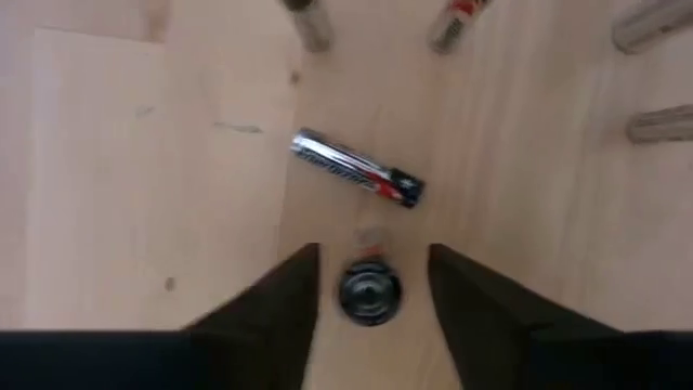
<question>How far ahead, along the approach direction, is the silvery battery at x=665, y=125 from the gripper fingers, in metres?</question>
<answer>0.017 metres.</answer>
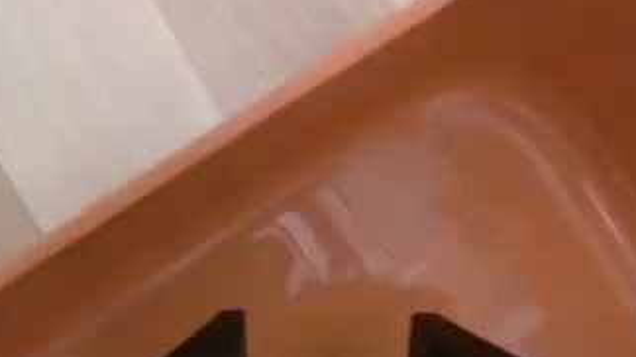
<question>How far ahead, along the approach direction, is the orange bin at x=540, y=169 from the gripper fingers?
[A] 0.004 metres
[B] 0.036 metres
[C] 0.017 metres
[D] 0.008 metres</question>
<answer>B</answer>
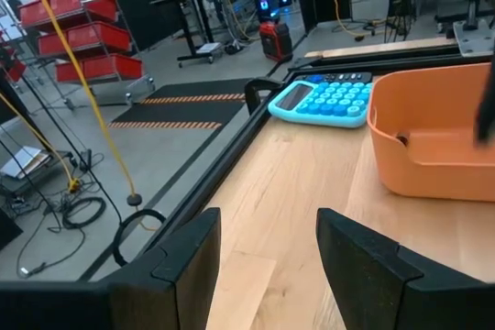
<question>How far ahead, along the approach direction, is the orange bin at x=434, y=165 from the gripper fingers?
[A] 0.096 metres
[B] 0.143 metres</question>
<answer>B</answer>
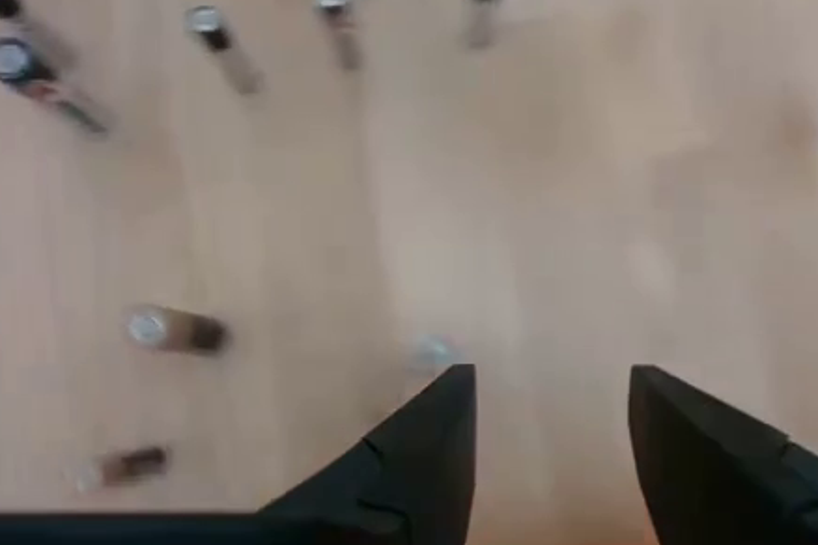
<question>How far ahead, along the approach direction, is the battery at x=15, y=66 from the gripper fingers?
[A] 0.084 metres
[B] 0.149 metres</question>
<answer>A</answer>
